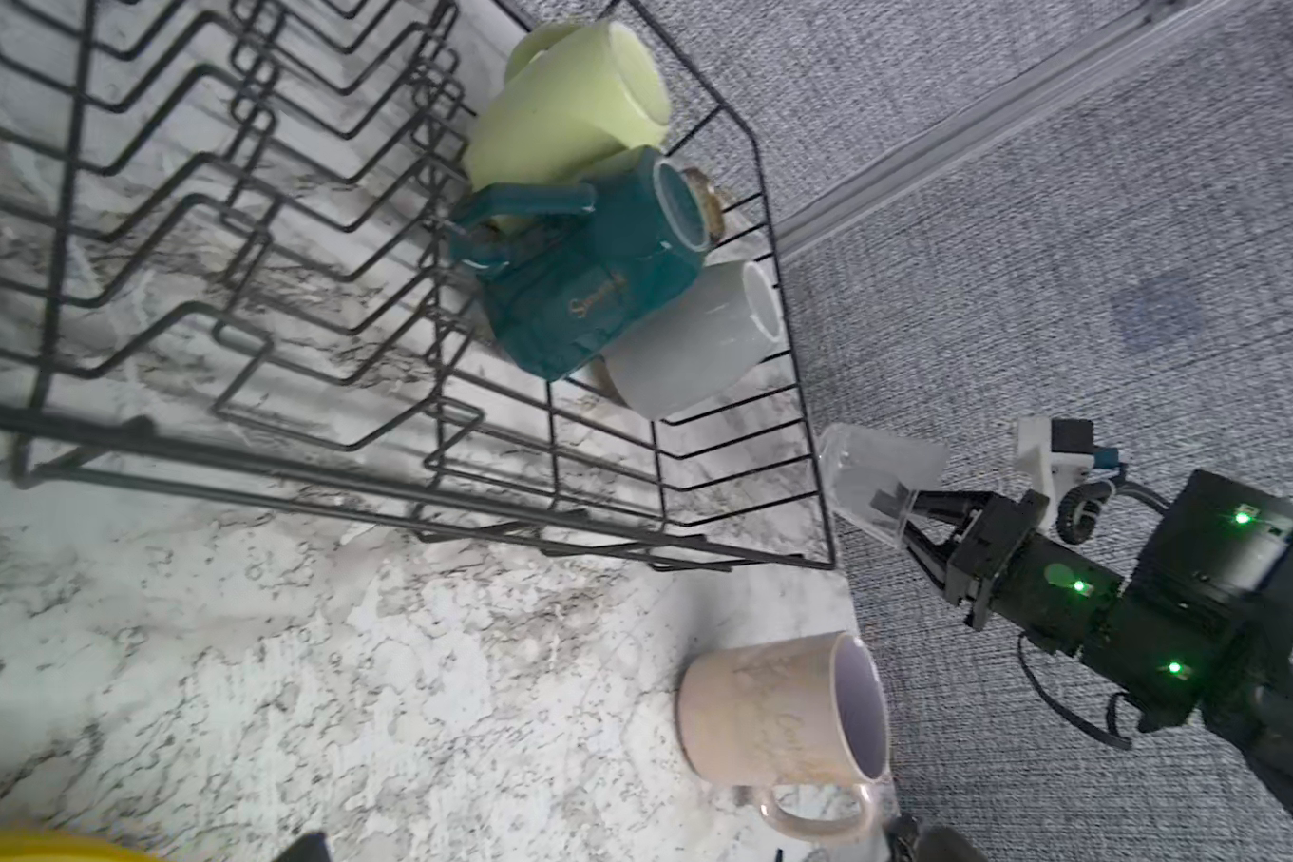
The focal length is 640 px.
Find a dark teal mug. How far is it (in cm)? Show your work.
Location: (608, 250)
Opposite edges: (483, 303), (693, 192)
Size in the image = sqrt((693 - 483)^2 + (303 - 192)^2) = 238 px
Actual size ≈ 12.3 cm
Depth = focal length * actual size / size in the image = 640 * 12.3 / 238 = 33.1 cm
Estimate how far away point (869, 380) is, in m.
0.833
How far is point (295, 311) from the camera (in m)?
0.297
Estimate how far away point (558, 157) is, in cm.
34.7
